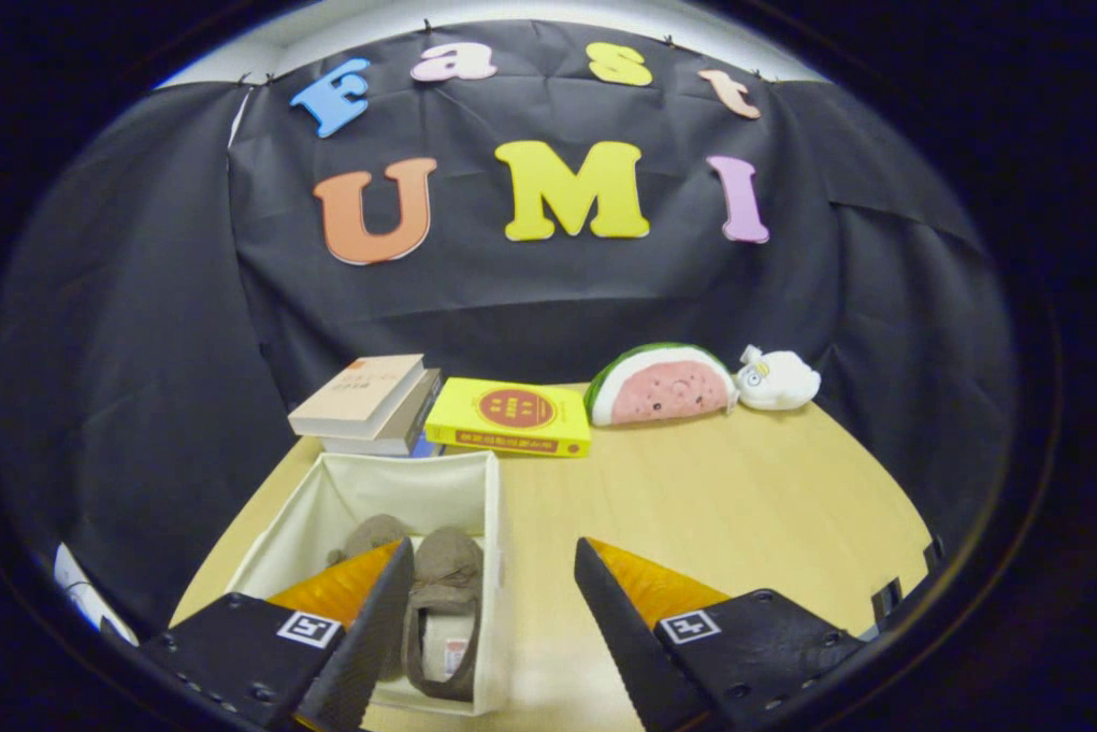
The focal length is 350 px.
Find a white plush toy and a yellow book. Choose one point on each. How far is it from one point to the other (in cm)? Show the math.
White plush toy: at (778, 383), depth: about 54.6 cm
Yellow book: at (491, 415), depth: about 57.8 cm
Offset in the image plane: about 58.9 cm
Depth offset = 57.8 - 54.6 = 3.2 cm
Straight-line distance = sqrt(offset in the image plane^2 + depth offset^2) = sqrt(58.9^2 + 3.2^2) = 59.0 cm
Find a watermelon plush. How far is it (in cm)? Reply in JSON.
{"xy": [668, 383], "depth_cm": 57.3}
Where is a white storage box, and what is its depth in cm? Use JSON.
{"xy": [438, 490], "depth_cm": 32.2}
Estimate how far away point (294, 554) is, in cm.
24.7
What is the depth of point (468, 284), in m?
0.82
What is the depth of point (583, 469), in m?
0.52
